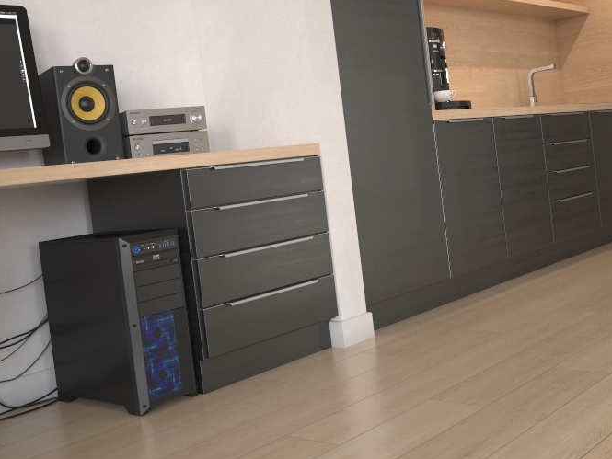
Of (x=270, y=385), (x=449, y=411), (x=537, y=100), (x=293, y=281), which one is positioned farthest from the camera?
(x=537, y=100)

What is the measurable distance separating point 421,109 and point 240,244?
118 centimetres

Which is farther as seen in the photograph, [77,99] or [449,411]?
[77,99]

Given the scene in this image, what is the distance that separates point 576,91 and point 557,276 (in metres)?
2.25

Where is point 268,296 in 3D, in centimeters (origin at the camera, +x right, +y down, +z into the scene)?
(-12, 22, 274)

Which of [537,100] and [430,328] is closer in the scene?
[430,328]

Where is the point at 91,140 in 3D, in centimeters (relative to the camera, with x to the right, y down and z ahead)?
(-70, -29, 267)

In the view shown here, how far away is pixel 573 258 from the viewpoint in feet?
14.6

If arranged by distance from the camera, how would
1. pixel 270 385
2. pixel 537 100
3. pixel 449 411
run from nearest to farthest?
pixel 449 411
pixel 270 385
pixel 537 100

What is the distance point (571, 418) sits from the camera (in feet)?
6.34

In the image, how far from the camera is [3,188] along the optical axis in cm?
235

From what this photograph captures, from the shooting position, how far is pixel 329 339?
3017mm

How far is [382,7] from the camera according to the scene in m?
3.26

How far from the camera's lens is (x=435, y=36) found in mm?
3726

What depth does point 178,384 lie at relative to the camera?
2.50 m

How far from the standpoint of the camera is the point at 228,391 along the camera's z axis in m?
2.59

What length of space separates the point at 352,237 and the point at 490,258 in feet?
3.32

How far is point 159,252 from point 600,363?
1.34 m

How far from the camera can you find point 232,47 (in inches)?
126

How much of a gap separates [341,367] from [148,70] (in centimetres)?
136

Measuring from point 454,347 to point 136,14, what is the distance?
1712 millimetres

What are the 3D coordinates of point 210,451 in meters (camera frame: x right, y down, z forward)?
(-0.23, 0.54, 2.04)
